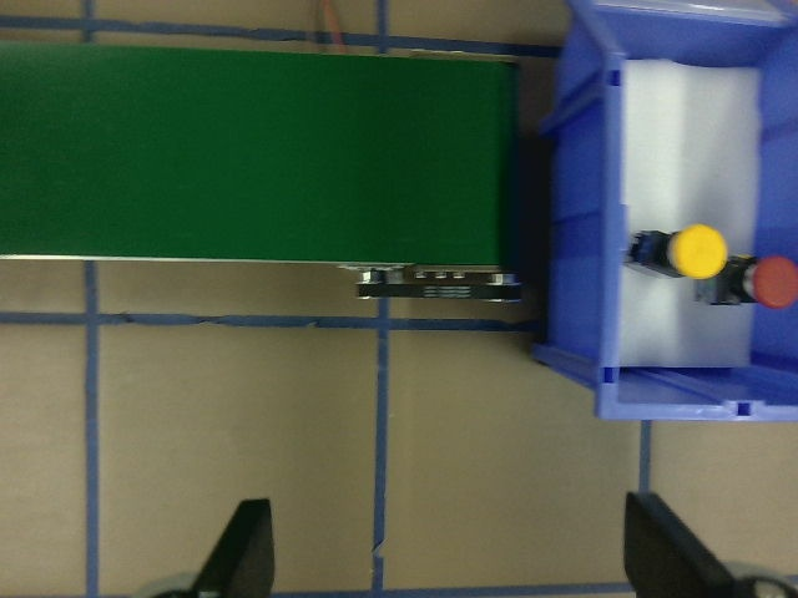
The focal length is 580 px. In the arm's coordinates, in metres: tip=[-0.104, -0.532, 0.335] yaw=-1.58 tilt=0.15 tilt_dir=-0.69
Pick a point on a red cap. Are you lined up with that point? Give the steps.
Red cap: at (777, 273)
Where the gripper would land: (382, 377)
Offset right in the picture ≈ 0.285 m
Offset up in the picture ≈ 0.079 m
Picture right, in the arm's axes = (cos(yaw), sin(yaw)) = (cos(-1.58), sin(-1.58)) = (-0.009, -1.000)
Picture up, in the arm's axes = (-sin(yaw), cos(yaw)) = (1.000, -0.009)
Move = offset right · picture right + offset up · picture up = 0.285 · (-0.009, -1.000) + 0.079 · (1.000, -0.009) = (0.076, -0.286) m
New position = tip + move = (-0.104, -0.532) + (0.076, -0.286) = (-0.028, -0.818) m
Distance to move = √(0.076² + (-0.286)²) = 0.296 m
Lined up (within 0.02 m)? 0.296 ≥ 0.02, so no
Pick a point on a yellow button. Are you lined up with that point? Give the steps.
Yellow button: at (696, 249)
Where the gripper would land: (382, 377)
Offset right in the picture ≈ 0.219 m
Offset up in the picture ≈ 0.096 m
Picture right, in the arm's axes = (cos(yaw), sin(yaw)) = (cos(-1.58), sin(-1.58)) = (-0.009, -1.000)
Picture up, in the arm's axes = (-sin(yaw), cos(yaw)) = (1.000, -0.009)
Move = offset right · picture right + offset up · picture up = 0.219 · (-0.009, -1.000) + 0.096 · (1.000, -0.009) = (0.094, -0.220) m
New position = tip + move = (-0.104, -0.532) + (0.094, -0.220) = (-0.010, -0.752) m
Distance to move = √(0.094² + (-0.220)²) = 0.239 m
Lined up (within 0.02 m)? 0.239 ≥ 0.02, so no
